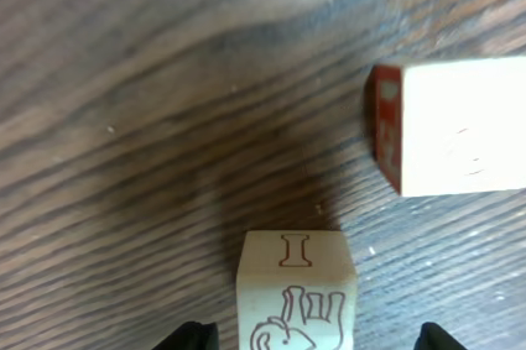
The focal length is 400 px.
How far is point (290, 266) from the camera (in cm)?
10.7
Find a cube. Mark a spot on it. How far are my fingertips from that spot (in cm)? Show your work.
Where the fingertips would meet: pixel (298, 344), depth ≈ 9.5 cm
Cube: pixel (296, 270), depth ≈ 10.5 cm
Ahead = object depth − fingertip depth = 10.5 − 9.5 = 1.0 cm
Right of the fingertips ≈ -0.1 cm
Down from the fingertips ≈ -1.6 cm
Straight-line distance = √(ahead² + right² + down²) = √(1.0² + (-0.1)² + (-1.6)²) = 1.9 cm
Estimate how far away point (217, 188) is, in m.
0.122
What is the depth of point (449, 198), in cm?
12.5
